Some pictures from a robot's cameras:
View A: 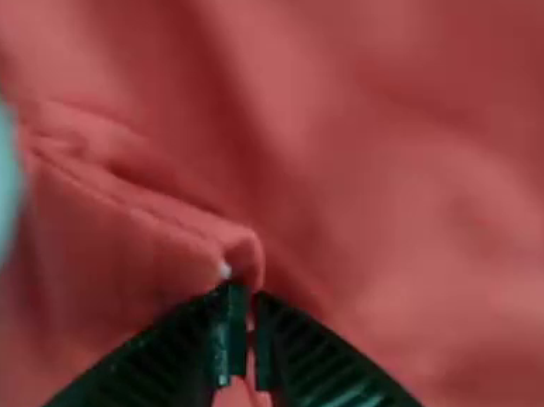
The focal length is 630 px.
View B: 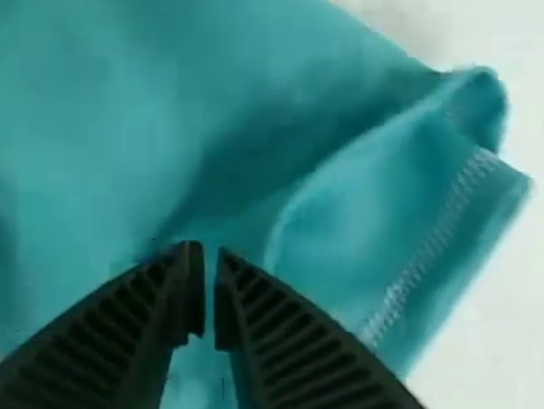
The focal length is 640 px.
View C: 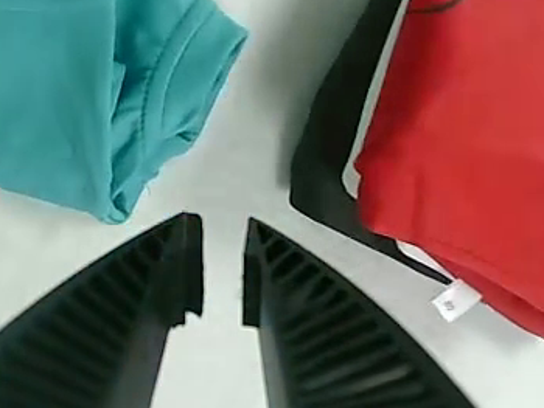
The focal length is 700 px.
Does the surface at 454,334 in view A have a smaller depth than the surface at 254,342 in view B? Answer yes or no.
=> No.
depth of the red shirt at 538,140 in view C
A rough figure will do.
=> 26 cm.
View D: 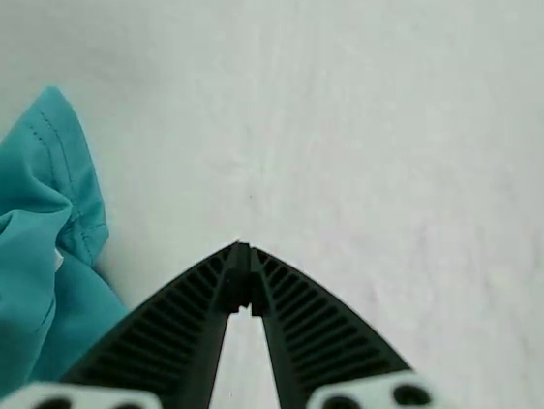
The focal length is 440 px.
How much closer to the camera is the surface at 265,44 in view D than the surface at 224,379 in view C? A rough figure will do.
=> 13 cm.
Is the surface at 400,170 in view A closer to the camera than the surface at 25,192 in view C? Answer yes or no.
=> Yes.
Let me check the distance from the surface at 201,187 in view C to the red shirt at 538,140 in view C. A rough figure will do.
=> 14 cm.
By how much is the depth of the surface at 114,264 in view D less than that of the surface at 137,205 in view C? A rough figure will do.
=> 9 cm.
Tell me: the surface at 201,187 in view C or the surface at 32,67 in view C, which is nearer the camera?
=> The surface at 32,67 in view C.
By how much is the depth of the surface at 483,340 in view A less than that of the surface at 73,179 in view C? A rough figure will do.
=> 14 cm.
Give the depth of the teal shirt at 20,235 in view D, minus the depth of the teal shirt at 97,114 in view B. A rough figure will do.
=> -4 cm.
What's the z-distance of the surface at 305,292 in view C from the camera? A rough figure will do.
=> 11 cm.
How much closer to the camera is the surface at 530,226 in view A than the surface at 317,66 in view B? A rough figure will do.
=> 7 cm.
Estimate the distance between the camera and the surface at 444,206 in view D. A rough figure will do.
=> 20 cm.
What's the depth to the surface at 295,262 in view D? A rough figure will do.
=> 21 cm.
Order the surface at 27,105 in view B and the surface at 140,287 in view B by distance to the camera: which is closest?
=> The surface at 140,287 in view B.
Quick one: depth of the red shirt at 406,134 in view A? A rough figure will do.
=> 13 cm.
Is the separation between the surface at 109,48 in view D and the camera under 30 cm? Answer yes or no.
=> Yes.
